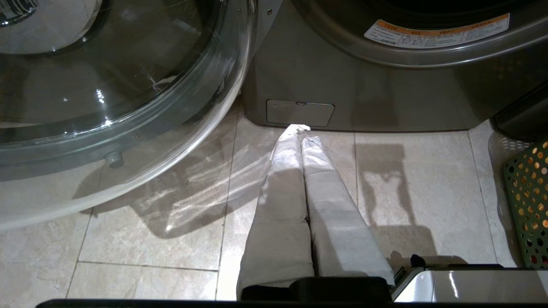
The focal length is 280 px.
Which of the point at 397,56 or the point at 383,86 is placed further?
the point at 383,86

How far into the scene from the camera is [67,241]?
2.157 feet

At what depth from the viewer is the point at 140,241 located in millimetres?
659

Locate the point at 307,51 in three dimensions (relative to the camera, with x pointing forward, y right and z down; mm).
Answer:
(491, 61, -190)

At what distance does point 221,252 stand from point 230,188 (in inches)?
6.21

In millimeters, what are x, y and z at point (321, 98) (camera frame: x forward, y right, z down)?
(623, 109, -133)

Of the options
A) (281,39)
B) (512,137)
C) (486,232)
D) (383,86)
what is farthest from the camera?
(512,137)

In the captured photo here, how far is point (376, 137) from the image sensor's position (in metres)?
0.772

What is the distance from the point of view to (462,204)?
0.700m

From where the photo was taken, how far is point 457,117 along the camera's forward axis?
2.303 feet

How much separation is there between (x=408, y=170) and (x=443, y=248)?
206mm

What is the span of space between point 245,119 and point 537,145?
2.339ft

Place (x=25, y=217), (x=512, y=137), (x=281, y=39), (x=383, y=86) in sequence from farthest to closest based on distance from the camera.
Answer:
(x=512, y=137)
(x=383, y=86)
(x=281, y=39)
(x=25, y=217)

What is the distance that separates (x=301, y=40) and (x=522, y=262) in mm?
729

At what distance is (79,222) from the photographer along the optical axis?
2.217ft

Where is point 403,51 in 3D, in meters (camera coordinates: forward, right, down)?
(0.507, 0.242, -0.197)

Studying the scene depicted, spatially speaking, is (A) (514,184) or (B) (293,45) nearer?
(B) (293,45)

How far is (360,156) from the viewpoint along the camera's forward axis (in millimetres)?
751

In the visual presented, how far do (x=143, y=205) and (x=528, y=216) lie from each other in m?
0.918

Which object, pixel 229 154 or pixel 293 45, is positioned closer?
pixel 293 45

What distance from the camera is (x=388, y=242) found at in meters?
0.665

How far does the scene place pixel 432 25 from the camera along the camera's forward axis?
465 millimetres

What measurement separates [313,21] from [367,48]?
0.126 metres
